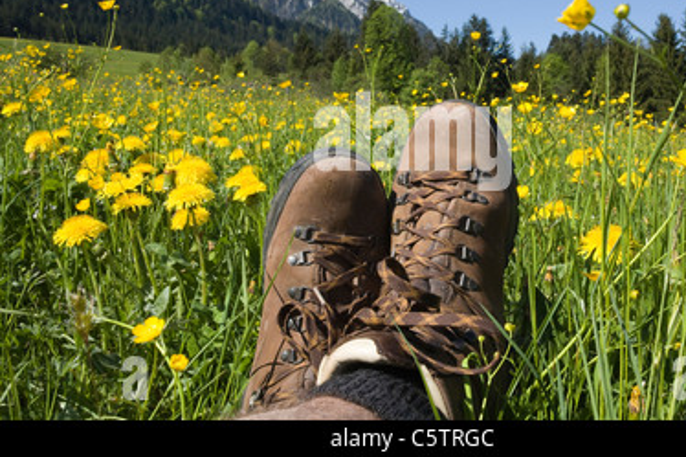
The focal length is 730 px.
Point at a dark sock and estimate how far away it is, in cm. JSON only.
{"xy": [382, 391], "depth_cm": 48.9}
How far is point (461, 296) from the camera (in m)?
0.619
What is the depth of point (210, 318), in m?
0.581
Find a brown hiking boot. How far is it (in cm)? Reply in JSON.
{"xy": [441, 259], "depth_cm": 66.1}
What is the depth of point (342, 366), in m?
0.525
